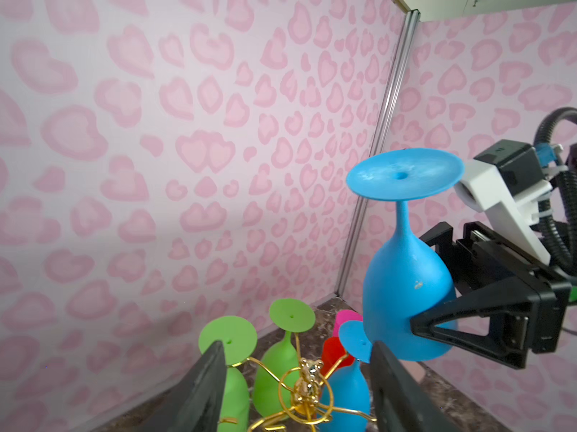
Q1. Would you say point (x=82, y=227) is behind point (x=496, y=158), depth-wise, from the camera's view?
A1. Yes

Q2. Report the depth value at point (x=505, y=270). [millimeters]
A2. 181 millimetres

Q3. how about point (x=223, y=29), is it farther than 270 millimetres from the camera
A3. Yes

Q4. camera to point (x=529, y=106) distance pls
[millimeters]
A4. 586 millimetres

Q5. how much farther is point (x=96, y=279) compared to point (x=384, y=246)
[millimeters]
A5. 219 millimetres

